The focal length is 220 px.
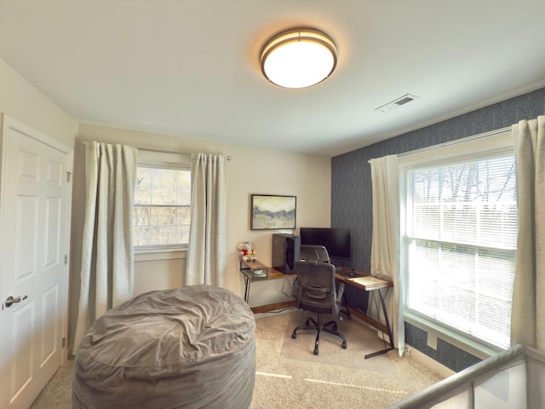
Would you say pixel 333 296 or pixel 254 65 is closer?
pixel 254 65

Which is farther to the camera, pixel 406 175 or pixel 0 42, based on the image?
pixel 406 175

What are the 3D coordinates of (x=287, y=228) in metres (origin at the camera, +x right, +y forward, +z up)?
(0.24, 3.46, -0.39)

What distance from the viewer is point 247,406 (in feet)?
5.25

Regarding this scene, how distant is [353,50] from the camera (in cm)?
125

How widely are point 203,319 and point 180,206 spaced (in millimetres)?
1610

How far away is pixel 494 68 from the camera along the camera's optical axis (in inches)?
54.7

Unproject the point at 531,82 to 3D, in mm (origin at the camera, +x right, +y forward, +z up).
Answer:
(1816, 1521, 856)

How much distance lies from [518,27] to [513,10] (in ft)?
0.49

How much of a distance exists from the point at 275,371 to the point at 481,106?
3030mm

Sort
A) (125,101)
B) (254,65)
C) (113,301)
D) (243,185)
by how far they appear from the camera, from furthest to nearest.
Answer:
(243,185) > (113,301) > (125,101) > (254,65)

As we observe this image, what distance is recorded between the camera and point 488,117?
183 centimetres

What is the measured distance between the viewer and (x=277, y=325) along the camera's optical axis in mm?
2967

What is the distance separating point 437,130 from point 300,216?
6.77ft

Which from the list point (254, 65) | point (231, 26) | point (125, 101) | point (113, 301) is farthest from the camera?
point (113, 301)

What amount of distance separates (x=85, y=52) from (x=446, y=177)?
10.1ft

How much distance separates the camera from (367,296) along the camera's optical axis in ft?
9.79

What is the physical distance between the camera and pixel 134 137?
2.63 meters

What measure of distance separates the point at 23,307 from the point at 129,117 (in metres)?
1.81

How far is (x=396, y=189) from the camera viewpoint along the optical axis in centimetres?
250

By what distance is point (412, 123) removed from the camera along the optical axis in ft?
7.54

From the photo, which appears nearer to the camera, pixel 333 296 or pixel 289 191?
pixel 333 296

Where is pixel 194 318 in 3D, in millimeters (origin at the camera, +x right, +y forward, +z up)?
(-619, 1724, -903)
